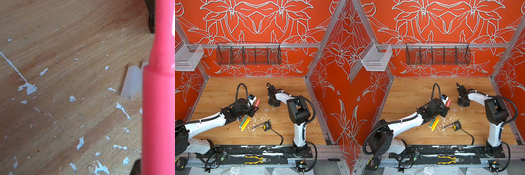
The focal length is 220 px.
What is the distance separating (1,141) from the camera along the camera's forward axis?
252 millimetres

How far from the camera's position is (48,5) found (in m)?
0.298

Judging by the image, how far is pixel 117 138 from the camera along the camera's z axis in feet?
0.814

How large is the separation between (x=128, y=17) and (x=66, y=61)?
10.1 cm

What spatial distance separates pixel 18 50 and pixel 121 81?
120mm

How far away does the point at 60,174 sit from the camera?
241mm

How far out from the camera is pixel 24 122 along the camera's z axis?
0.256 metres

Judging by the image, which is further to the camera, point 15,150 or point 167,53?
point 15,150

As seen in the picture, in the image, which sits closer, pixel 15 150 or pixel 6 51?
pixel 15 150

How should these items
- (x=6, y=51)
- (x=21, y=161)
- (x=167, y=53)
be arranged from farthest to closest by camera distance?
(x=6, y=51), (x=21, y=161), (x=167, y=53)

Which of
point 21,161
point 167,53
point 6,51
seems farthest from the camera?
point 6,51

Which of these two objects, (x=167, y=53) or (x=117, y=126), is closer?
(x=167, y=53)

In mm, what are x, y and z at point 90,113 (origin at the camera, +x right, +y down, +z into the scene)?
(7, 25, 257)

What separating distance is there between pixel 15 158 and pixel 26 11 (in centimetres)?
15.4

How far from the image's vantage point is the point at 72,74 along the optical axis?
270 millimetres

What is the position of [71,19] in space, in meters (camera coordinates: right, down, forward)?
(-0.018, -0.082, 0.292)

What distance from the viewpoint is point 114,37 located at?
284 millimetres

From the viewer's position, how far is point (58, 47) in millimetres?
280

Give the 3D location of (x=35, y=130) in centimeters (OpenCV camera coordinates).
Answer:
(-4.6, 3.7, 25.4)

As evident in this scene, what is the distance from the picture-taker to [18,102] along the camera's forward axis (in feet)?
0.860

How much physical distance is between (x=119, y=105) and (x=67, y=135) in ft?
0.198

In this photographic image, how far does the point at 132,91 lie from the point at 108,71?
1.50 inches

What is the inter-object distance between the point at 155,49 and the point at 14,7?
0.905 feet
